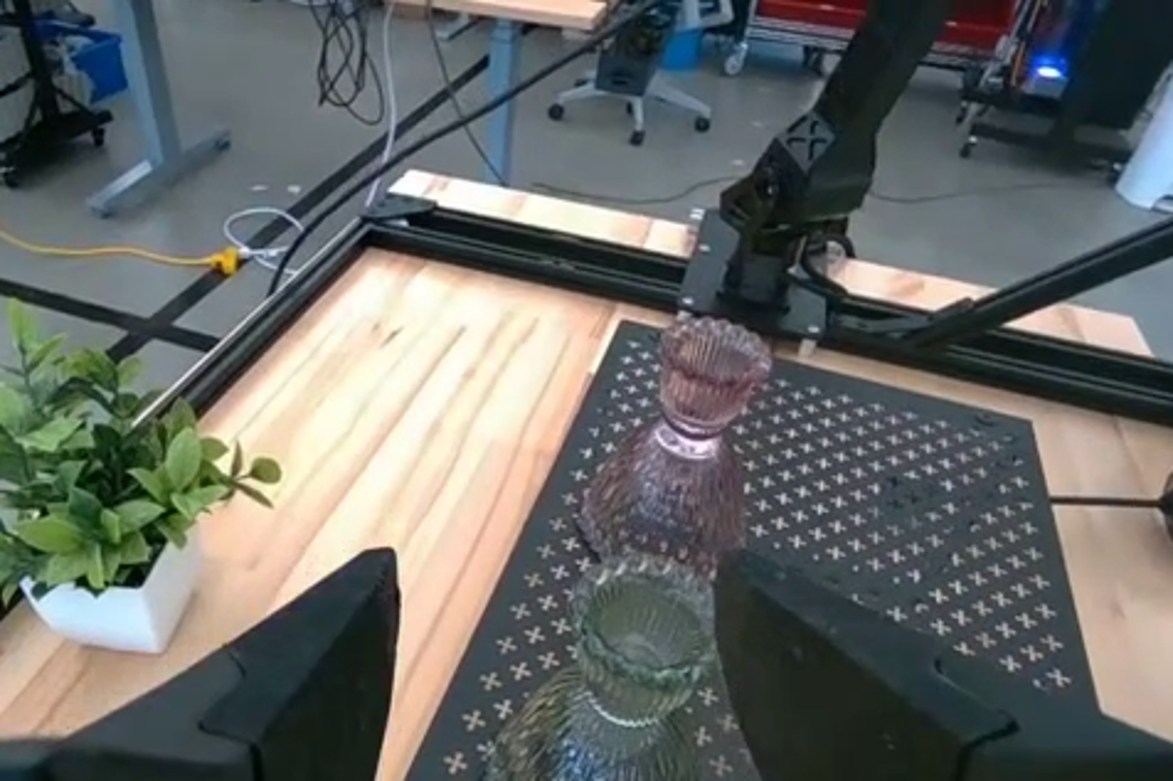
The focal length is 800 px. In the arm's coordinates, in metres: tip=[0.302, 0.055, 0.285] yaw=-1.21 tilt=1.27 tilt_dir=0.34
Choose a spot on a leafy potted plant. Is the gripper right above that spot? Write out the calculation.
Leafy potted plant: at (65, 503)
Spot straight below the gripper: below the picture
Error right in the picture ≈ -0.183 m
Error up in the picture ≈ 0.182 m
Picture right, in the arm's axes = (cos(yaw), sin(yaw)) = (cos(-1.21), sin(-1.21)) = (0.353, -0.936)
Picture up, in the arm's axes = (-sin(yaw), cos(yaw)) = (0.936, 0.353)
Move = error right × picture right + error up × picture up = -0.183 × (0.353, -0.936) + 0.182 × (0.936, 0.353) = (0.106, 0.236) m
New position = tip + move = (0.302, 0.055) + (0.106, 0.236) = (0.408, 0.291) m
Length of the move = √(0.106² + 0.236²) = 0.259 m
Lined up (within 0.02 m)? 0.259 ≥ 0.02, so no
